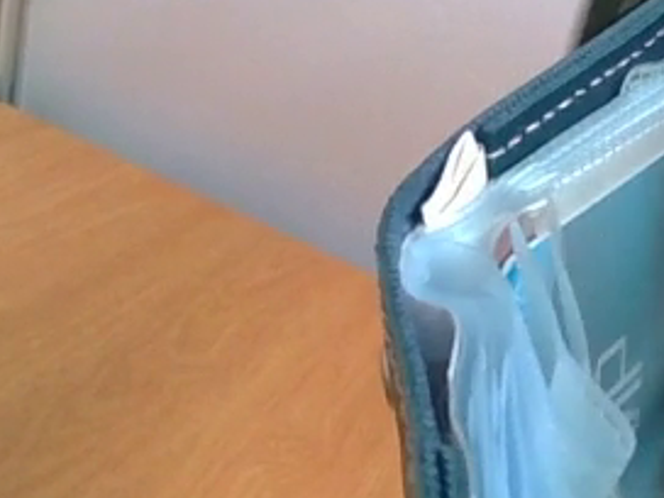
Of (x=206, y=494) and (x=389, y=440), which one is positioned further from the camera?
(x=389, y=440)

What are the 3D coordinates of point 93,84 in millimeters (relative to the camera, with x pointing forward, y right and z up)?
(935, -218, 152)

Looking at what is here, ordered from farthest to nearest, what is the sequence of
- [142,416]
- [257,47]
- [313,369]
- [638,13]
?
1. [257,47]
2. [313,369]
3. [142,416]
4. [638,13]

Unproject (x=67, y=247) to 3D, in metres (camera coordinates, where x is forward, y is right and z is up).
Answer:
(0.748, -0.196, 0.000)

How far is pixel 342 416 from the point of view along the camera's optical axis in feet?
2.14

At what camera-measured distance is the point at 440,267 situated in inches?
3.14

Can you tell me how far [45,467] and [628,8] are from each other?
1.620 feet

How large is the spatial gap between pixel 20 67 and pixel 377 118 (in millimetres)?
363

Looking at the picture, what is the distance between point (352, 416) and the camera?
2.148 ft

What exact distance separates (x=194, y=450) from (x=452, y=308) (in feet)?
1.75

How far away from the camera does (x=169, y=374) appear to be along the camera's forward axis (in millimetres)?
648

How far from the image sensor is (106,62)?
0.92 meters

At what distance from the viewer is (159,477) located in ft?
1.85

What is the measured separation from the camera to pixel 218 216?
0.85 m

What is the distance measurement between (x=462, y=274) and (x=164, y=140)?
0.86 m

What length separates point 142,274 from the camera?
74.3 cm

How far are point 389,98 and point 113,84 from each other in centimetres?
27.2

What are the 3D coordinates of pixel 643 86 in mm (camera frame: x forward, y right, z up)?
(106, 35, 18)

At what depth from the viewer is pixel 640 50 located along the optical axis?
4.27 inches

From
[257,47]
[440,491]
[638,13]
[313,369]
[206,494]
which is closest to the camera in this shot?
[440,491]

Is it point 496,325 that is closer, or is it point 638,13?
point 496,325

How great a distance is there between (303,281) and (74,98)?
0.32 metres

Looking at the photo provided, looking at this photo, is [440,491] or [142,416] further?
[142,416]
